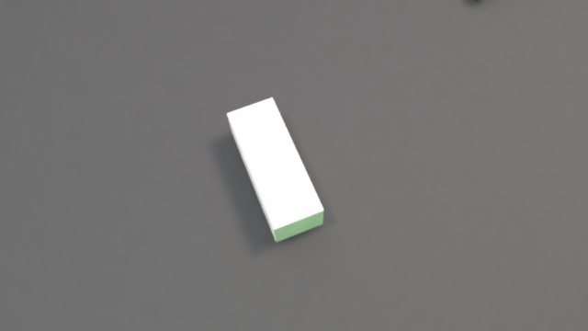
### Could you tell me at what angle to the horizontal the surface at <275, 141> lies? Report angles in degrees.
0

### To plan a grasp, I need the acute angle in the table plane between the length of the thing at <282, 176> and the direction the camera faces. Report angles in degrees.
19

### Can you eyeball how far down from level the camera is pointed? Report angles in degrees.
64

